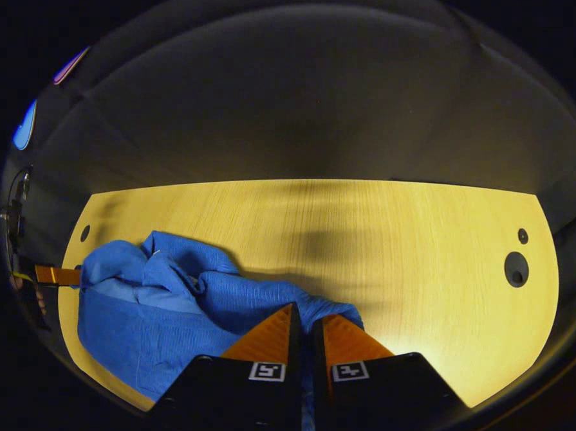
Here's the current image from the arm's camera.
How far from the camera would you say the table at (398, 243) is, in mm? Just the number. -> 184
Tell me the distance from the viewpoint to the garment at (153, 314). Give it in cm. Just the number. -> 15.1
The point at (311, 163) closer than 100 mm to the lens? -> nope
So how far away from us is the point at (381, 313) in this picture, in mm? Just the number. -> 150
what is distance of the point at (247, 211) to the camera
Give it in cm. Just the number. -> 24.6
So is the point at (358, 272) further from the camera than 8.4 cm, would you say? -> yep
